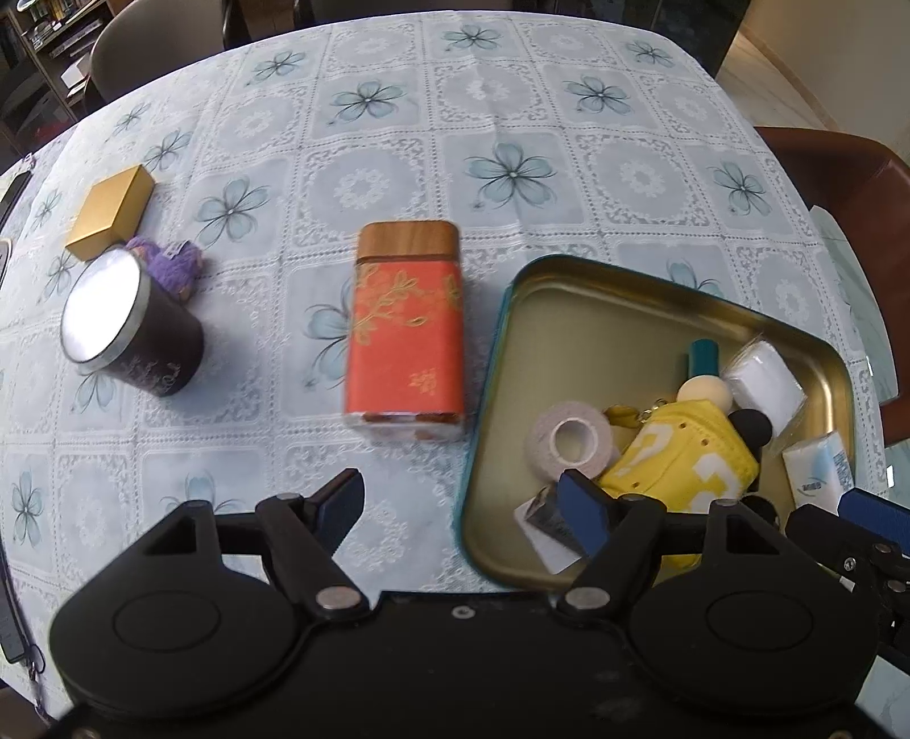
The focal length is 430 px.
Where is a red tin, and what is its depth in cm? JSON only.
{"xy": [407, 330], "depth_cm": 21.3}
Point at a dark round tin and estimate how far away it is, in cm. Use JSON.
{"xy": [131, 330], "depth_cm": 19.0}
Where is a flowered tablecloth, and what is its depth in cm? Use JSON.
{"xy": [512, 171], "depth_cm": 32.7}
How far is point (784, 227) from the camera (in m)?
0.327
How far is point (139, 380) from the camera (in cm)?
22.4
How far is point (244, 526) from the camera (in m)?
0.087
